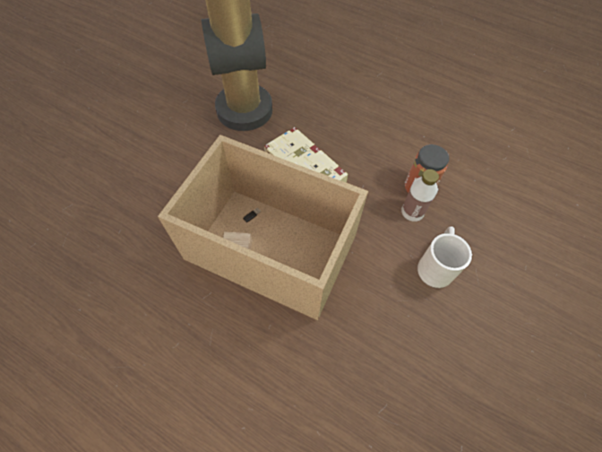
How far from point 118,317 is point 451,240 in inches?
25.68

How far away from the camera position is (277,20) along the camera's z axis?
1193mm

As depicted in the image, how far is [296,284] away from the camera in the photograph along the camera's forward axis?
62.1 cm

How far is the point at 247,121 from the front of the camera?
3.076ft

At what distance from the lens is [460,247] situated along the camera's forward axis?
0.731 metres

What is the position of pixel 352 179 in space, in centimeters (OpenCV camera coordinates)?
(12.1, -10.8, 89.6)

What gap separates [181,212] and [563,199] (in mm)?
843

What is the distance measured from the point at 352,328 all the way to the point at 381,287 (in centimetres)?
10.4

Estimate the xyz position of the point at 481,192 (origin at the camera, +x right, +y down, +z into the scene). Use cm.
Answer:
(41.9, -7.8, 88.3)

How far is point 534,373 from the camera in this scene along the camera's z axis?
2.254ft

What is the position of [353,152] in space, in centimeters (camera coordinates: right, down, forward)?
(12.8, -17.8, 93.6)

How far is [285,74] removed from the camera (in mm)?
1071

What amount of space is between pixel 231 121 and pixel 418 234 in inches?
20.32

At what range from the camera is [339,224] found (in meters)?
0.787

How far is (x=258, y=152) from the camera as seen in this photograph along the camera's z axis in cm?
71.5

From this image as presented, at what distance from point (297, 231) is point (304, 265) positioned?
78mm

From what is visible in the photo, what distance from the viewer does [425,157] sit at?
784mm
